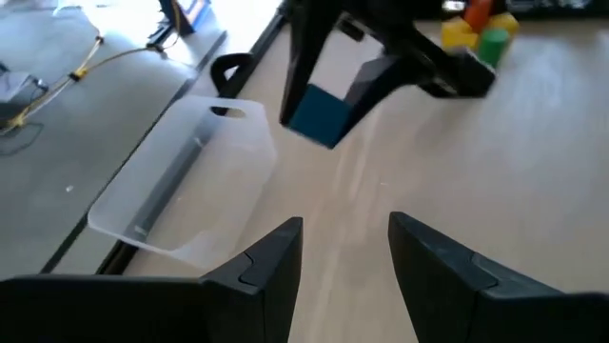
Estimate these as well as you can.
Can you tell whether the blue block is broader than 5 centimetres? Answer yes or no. No.
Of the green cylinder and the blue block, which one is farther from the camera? green cylinder
